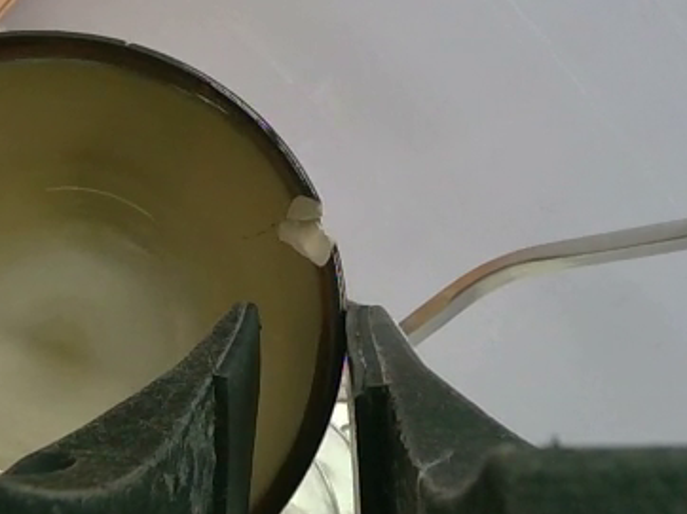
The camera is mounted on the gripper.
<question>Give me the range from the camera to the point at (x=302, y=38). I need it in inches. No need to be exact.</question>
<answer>17 inches.</answer>
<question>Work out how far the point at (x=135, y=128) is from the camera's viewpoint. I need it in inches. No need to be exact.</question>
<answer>6 inches.</answer>
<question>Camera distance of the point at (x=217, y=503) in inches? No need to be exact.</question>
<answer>4 inches.</answer>
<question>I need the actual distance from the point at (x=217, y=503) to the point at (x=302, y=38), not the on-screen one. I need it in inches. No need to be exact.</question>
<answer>15 inches.</answer>
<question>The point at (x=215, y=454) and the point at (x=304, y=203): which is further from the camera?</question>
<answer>The point at (x=304, y=203).</answer>
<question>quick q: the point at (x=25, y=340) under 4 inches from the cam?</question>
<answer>No.</answer>
